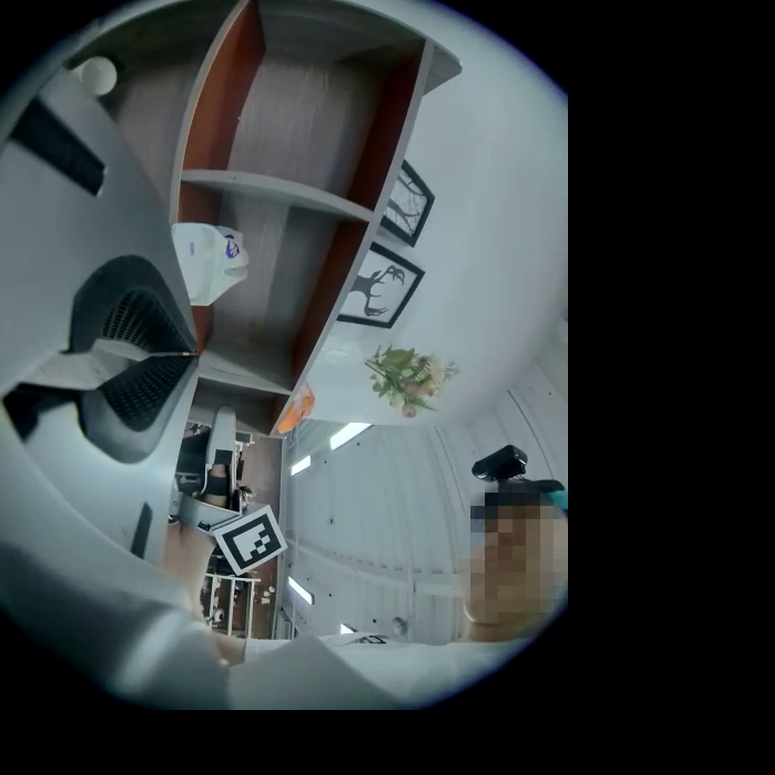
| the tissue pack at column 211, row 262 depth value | 17 centimetres. |
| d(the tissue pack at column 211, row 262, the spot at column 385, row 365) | 36 centimetres. |
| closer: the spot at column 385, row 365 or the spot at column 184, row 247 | The spot at column 184, row 247. |
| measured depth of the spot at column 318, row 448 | 311 centimetres. |
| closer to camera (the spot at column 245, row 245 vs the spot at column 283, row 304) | The spot at column 245, row 245. |
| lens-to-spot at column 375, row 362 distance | 33 centimetres. |
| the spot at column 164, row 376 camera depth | 8 centimetres. |
